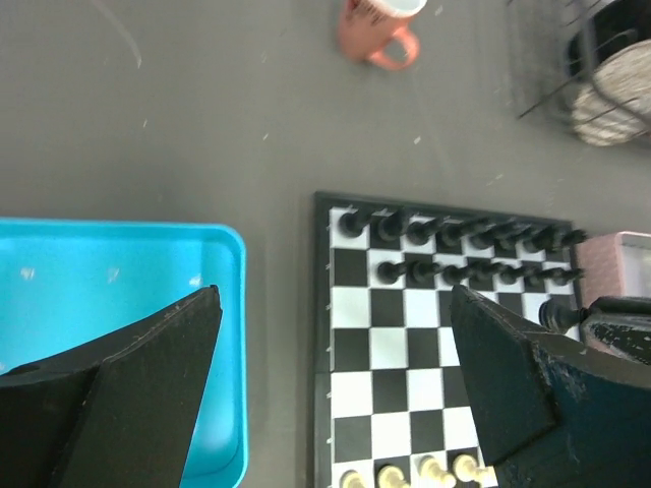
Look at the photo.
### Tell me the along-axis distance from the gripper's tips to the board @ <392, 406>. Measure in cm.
approximately 3.3 cm

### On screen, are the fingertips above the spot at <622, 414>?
yes

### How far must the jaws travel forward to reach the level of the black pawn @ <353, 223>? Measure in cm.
approximately 16.2 cm

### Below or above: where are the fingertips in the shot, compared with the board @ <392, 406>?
above

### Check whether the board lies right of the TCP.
yes

